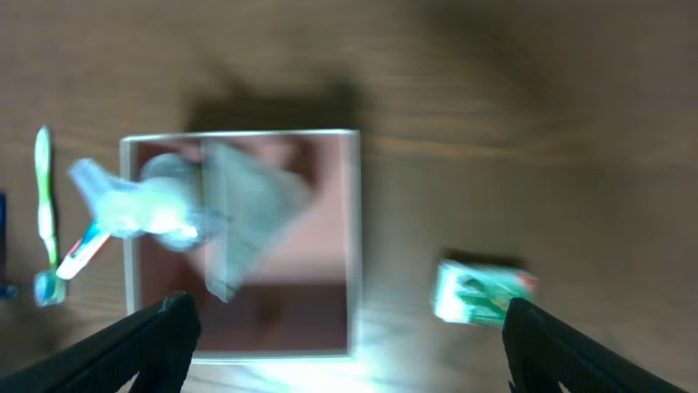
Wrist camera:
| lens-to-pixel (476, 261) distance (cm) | 37.4 |
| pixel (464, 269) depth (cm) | 34.9 |
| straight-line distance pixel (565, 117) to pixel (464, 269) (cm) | 19.0 |
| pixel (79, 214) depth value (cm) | 39.1 |
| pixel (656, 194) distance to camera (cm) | 36.3 |
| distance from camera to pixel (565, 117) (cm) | 36.4 |
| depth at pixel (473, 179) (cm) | 37.1 |
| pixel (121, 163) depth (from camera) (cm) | 38.6 |
